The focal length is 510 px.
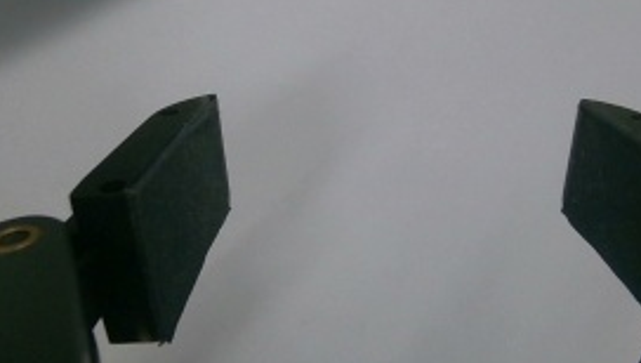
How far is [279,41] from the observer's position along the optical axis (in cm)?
18.8

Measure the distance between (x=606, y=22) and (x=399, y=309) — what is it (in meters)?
0.185

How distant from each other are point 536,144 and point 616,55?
0.259 ft

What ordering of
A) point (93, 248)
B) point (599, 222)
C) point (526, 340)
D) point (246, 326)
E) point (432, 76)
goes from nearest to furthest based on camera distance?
point (93, 248)
point (599, 222)
point (246, 326)
point (526, 340)
point (432, 76)

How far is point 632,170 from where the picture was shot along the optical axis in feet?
0.285

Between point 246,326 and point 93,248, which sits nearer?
point 93,248

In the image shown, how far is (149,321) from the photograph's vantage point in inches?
3.12

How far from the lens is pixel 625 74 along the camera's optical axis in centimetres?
23.4

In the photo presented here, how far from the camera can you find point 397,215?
7.03 inches

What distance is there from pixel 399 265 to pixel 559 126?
10.0cm

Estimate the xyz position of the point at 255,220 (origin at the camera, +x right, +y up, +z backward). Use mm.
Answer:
(-20, -12, -166)

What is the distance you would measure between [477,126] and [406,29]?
0.162 feet

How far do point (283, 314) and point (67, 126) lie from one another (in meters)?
0.087

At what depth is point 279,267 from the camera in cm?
16.3

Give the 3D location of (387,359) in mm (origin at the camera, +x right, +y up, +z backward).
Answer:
(21, -55, -163)

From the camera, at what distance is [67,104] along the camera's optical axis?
0.162 metres

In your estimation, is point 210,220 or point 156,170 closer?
point 156,170

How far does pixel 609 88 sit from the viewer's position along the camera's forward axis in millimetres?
227

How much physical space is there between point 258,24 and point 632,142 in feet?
0.454

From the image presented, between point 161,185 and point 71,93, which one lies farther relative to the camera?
point 71,93

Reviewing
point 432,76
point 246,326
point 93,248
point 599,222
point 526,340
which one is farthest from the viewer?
point 432,76

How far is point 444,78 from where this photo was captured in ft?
0.666

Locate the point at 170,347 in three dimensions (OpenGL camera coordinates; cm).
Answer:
(-4.1, -4.6, -14.9)
